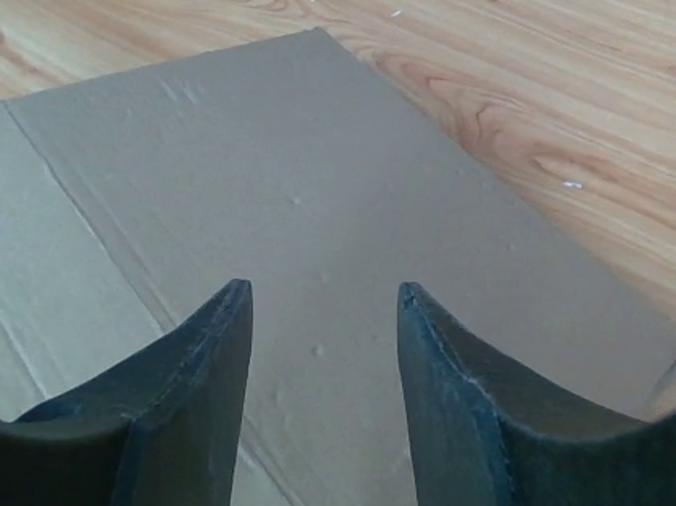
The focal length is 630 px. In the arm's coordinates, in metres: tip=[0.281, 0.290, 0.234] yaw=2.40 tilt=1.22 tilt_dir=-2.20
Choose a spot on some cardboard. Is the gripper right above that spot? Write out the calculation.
Cardboard: pixel (61, 223)
Going straight down, the gripper lands at: (425, 372)
Error right in the picture ≈ -0.107 m
Error up in the picture ≈ 0.040 m
Picture right, in the arm's axes = (cos(yaw), sin(yaw)) = (cos(2.40), sin(2.40)) = (-0.737, 0.675)
Picture up, in the arm's axes = (-sin(yaw), cos(yaw)) = (-0.675, -0.737)
Move = error right * picture right + error up * picture up = -0.107 * (-0.737, 0.675) + 0.040 * (-0.675, -0.737) = (0.052, -0.102) m
New position = tip + move = (0.281, 0.290) + (0.052, -0.102) = (0.333, 0.188) m
Distance to move = sqrt(0.052^2 + (-0.102)^2) = 0.114 m
Lined up (within 0.02 m)? 0.114 >= 0.02, so no
